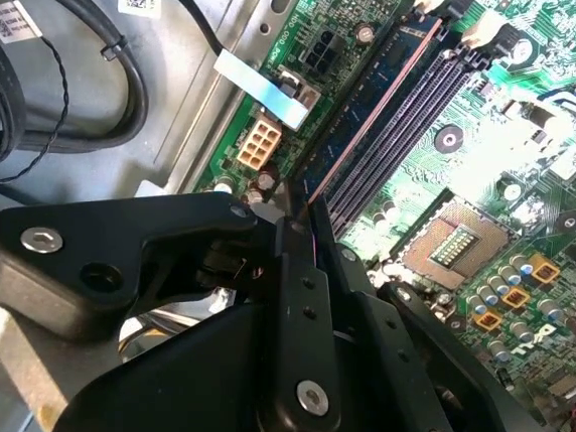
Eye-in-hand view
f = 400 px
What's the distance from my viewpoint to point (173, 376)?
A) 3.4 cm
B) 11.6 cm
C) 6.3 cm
C)
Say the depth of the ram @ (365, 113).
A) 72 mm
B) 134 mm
B)
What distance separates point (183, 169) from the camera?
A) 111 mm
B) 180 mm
B)
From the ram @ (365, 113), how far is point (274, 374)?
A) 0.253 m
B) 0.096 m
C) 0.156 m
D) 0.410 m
B)
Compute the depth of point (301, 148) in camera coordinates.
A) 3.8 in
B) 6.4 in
B)
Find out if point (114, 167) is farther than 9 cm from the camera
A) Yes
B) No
A)
